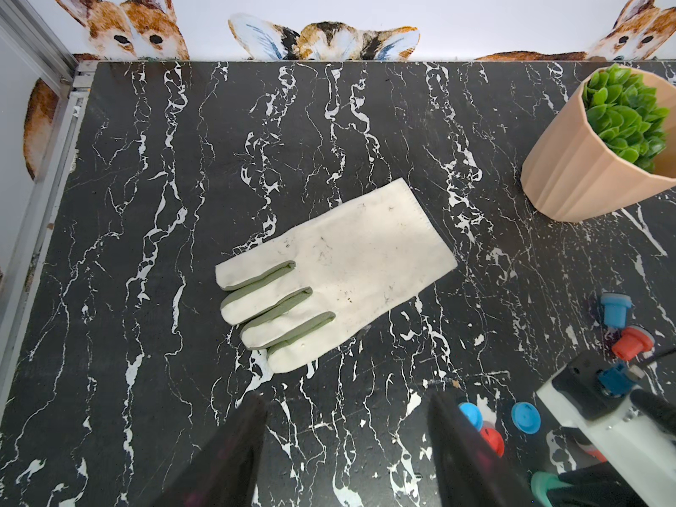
In the camera's view, shifting the gripper which way, right or left, would widen the sideways gap to the green succulent? Format: JSON Answer: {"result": "left"}
If the green succulent and the white glove were accidentally swapped, on which side of the green succulent would the white glove then be, right or left? Format: JSON Answer: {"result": "right"}
If the gripper is at the image centre, which way, left or right, must it move in the image to reach the beige pot @ 579,182? Format: JSON Answer: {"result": "right"}
With a dark bar growing down from the image's top, would the white glove stay uncovered longer than the green succulent? Format: JSON Answer: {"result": "yes"}
